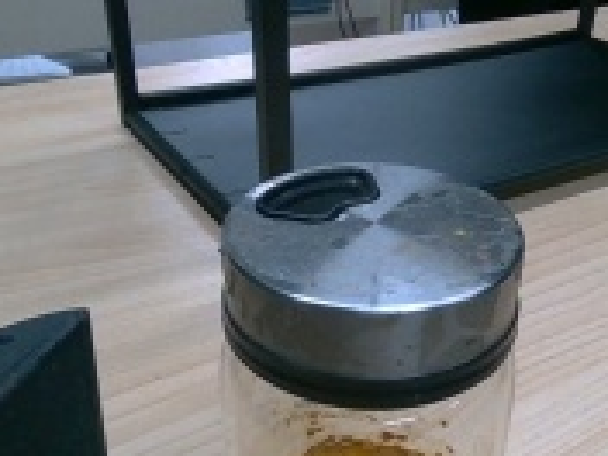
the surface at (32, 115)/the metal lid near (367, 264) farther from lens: surface at (32, 115)
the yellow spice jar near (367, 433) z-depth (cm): 15.1
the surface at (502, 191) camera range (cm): 44.6
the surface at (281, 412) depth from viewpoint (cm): 15.6
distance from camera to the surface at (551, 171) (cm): 45.9
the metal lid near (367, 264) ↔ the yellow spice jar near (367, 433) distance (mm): 35
